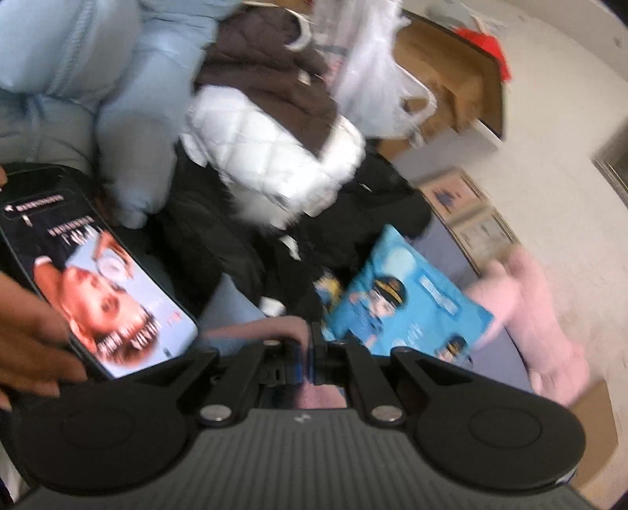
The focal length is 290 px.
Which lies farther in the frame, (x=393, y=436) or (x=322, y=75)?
(x=322, y=75)

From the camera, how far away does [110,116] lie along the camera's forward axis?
0.207 metres

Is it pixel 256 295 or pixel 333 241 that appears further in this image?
pixel 333 241

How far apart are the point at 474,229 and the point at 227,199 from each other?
0.960 m

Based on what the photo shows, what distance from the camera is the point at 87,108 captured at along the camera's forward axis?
0.186m

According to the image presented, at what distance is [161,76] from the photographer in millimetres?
238

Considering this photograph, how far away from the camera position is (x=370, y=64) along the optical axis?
56.2cm

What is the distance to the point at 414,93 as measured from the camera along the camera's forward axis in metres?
0.632

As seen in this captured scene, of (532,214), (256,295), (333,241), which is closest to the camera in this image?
(256,295)

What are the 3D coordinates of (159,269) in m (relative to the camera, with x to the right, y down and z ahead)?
(-0.218, 0.020, 0.397)

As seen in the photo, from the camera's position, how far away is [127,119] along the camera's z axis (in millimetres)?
216

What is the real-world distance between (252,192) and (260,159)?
2.91 inches

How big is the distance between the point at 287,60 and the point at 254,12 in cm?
10.5

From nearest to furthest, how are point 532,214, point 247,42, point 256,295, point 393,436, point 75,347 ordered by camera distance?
point 393,436 < point 75,347 < point 247,42 < point 256,295 < point 532,214

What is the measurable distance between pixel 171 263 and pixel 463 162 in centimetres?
126.0

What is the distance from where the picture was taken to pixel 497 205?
1.017 meters

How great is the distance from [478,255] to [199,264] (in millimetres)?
961

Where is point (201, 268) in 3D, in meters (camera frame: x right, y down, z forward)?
(-0.155, 0.019, 0.419)

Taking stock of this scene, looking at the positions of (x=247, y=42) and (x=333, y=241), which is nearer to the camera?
(x=247, y=42)

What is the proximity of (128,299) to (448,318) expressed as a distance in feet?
2.421

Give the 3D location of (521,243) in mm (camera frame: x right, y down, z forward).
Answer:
(868, -50, 922)

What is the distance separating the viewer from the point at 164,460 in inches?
1.55

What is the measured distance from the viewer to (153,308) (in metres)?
0.152
